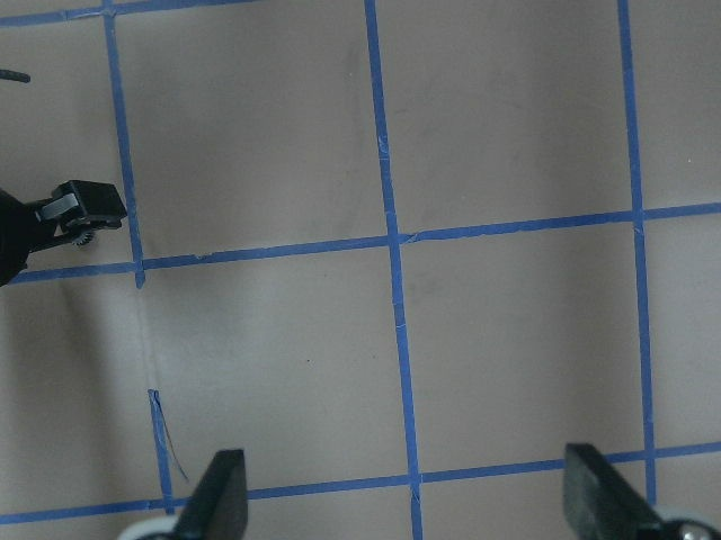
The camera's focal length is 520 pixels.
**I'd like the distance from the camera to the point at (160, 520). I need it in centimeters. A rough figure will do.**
52 cm.

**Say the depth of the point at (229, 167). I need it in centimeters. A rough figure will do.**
50 cm.

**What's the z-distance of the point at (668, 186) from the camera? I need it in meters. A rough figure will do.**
0.51 m.

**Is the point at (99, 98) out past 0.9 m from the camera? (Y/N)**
N.

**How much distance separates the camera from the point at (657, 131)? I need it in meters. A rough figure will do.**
0.50 m.

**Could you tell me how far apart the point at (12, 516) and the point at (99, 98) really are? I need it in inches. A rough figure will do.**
17 in.

